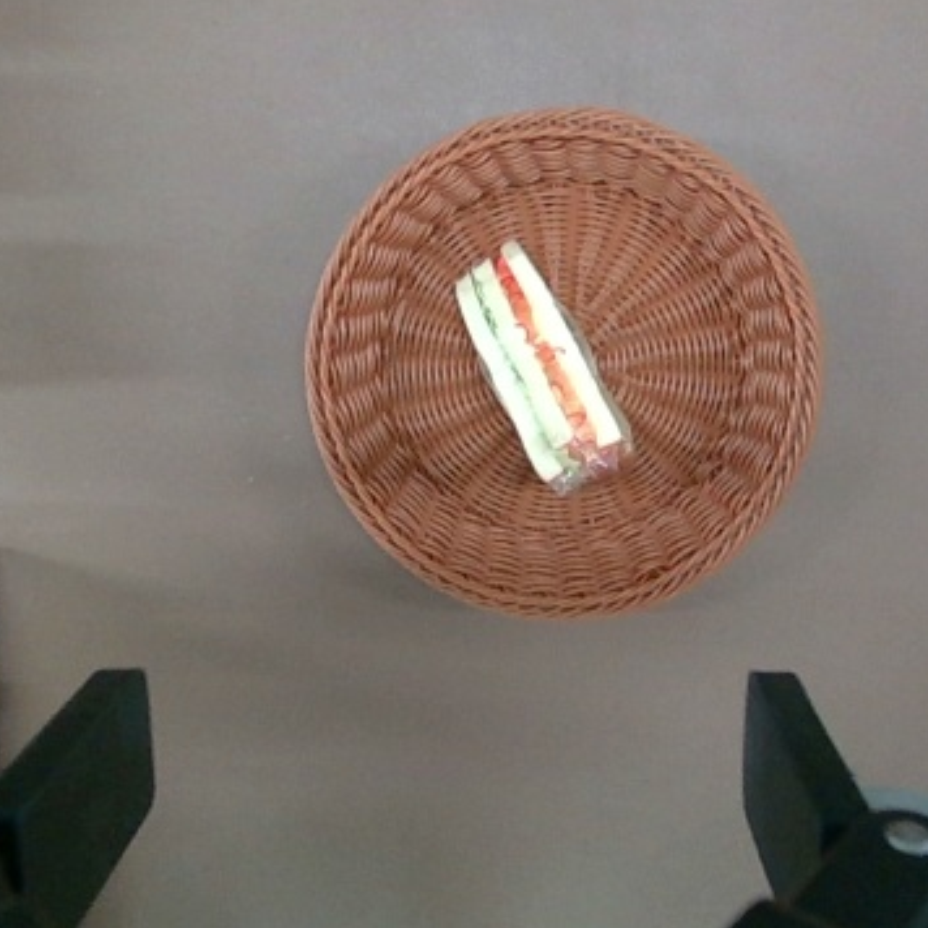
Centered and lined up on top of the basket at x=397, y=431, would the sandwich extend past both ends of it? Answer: no
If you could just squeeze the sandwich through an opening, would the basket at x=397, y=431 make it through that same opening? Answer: no
